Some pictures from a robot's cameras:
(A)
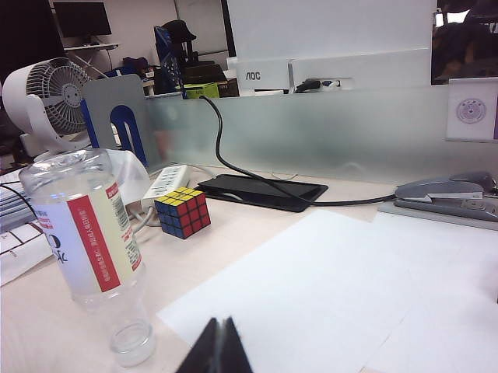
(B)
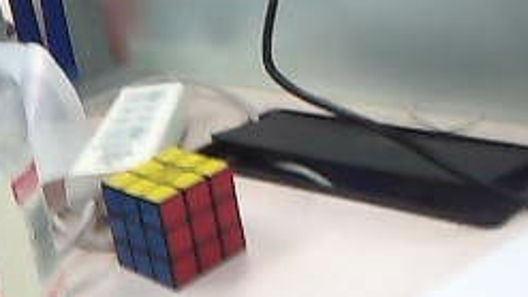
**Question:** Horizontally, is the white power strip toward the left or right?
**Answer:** Left

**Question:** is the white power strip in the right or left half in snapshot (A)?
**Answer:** Left

